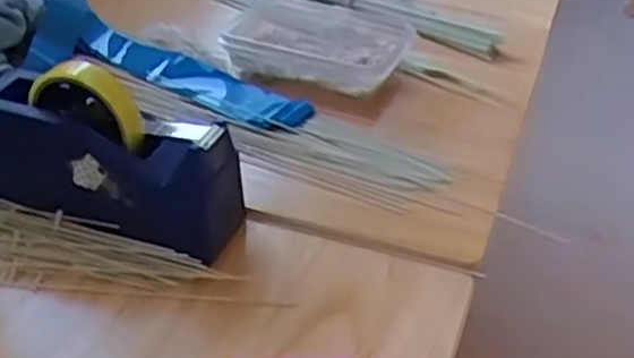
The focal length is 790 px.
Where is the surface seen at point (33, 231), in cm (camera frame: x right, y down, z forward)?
(-21.4, 4.0, 60.0)

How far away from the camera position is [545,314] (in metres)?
1.61

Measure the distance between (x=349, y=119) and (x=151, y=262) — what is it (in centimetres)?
25.3

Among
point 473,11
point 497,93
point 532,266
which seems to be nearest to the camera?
point 497,93

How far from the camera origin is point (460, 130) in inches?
29.78

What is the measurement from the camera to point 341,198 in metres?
0.66

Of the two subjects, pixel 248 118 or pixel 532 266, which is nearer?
pixel 248 118

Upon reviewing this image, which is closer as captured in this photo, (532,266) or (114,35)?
(114,35)

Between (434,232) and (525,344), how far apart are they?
3.535ft

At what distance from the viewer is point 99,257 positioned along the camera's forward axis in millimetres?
585

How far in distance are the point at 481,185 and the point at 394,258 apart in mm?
123

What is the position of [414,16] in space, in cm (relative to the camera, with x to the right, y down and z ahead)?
(11.1, -18.4, 90.3)

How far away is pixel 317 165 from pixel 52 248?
0.23 metres

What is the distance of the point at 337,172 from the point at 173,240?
168 mm

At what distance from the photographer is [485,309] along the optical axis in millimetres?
1546

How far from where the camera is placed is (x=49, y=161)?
587 millimetres

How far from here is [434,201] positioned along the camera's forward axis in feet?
2.16

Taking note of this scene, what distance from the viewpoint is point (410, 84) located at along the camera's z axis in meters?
0.82

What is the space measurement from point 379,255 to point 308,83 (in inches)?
9.33

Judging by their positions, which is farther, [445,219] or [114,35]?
[114,35]

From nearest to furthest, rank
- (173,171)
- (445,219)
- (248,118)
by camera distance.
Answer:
(173,171)
(445,219)
(248,118)

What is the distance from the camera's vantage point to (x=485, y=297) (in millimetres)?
1536

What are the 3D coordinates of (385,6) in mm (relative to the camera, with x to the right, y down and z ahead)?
(78, -195, 901)
